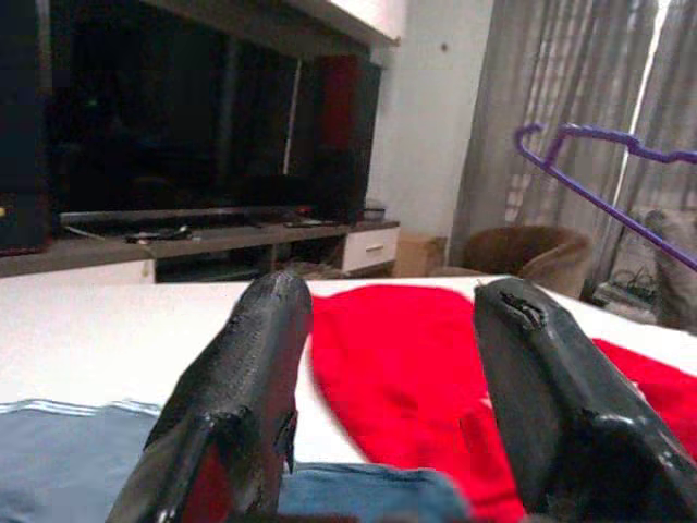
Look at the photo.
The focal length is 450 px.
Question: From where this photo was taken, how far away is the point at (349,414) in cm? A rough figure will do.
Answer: roughly 37 cm

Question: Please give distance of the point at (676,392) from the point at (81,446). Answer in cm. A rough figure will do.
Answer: roughly 50 cm

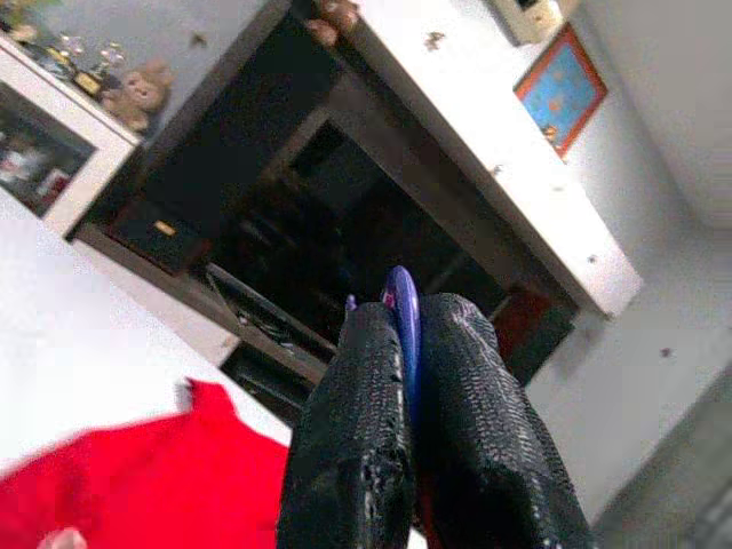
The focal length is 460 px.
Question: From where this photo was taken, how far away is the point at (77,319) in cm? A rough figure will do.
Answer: roughly 57 cm

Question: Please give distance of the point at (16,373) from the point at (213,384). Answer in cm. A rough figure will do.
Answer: roughly 27 cm

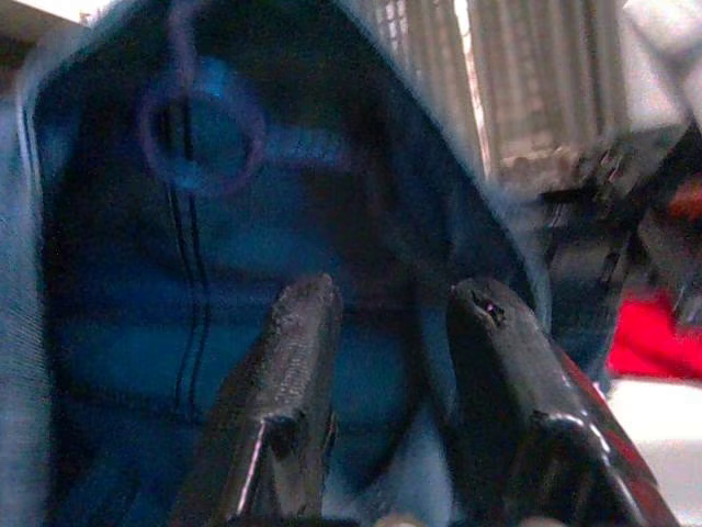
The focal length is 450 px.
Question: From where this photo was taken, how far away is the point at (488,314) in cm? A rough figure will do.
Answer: roughly 8 cm

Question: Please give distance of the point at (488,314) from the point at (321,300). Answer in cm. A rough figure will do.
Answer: roughly 3 cm

